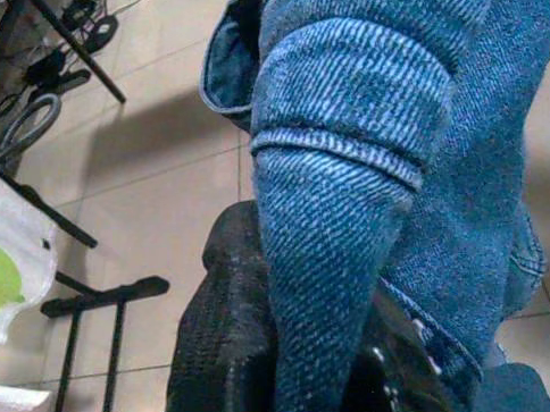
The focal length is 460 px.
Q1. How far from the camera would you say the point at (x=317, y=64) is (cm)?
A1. 6.6 centimeters.

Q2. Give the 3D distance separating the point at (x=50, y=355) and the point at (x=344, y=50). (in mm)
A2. 1178 millimeters.

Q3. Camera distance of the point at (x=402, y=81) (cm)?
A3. 6.5 centimeters.

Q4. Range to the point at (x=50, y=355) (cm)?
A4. 104.6 centimeters.

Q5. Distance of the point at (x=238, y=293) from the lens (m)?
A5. 0.062 meters.

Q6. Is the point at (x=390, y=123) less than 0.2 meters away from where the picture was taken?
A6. Yes.

